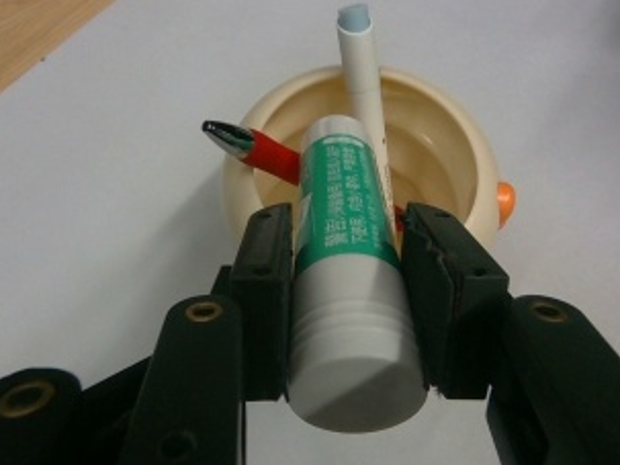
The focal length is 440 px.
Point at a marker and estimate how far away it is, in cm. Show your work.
Pixel: (244, 142)
Opposite edges: (247, 162), (259, 131)
Span in the image = √((259 − 247)² + (162 − 131)²) = 33 px
Actual span ≈ 1.0 cm
Depth = focal length × actual span / span in the image = 440 × 1.0 / 33 = 13.3 cm
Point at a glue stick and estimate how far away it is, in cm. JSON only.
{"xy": [357, 382], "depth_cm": 7.9}
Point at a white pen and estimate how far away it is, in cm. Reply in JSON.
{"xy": [352, 15], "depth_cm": 14.6}
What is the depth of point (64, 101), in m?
0.28
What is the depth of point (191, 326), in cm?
6.8
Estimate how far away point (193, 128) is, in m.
0.27
